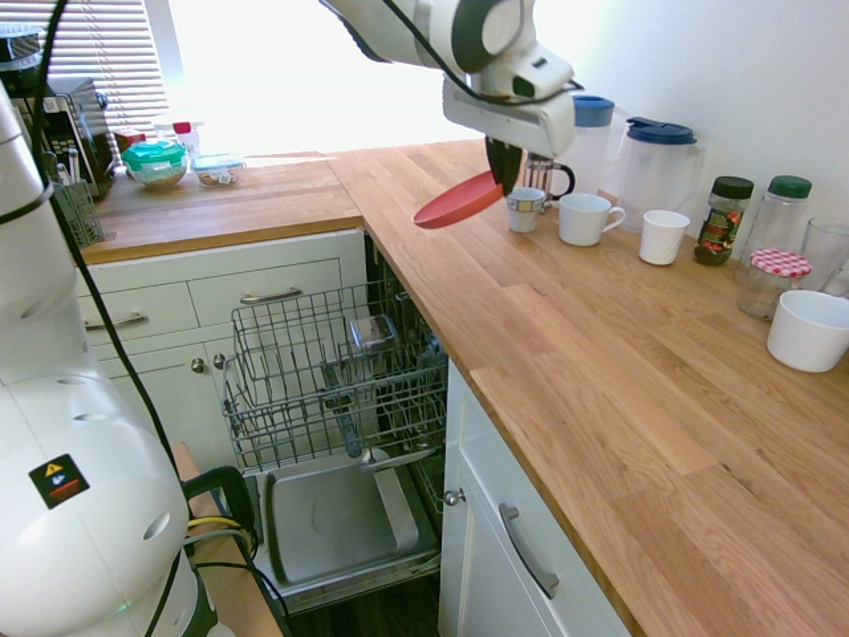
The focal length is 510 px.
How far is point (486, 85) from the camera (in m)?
0.630
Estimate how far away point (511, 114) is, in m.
0.662
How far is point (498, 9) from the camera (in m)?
0.509
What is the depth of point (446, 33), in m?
0.507
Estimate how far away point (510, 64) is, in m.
0.601
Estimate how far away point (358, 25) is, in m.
0.550
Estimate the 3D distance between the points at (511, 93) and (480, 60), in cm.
10.1
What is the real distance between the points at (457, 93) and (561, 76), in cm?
16.0
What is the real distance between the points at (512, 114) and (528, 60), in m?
0.070
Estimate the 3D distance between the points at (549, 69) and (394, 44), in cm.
18.5
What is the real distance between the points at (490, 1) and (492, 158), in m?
0.263
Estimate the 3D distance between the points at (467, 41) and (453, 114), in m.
0.229
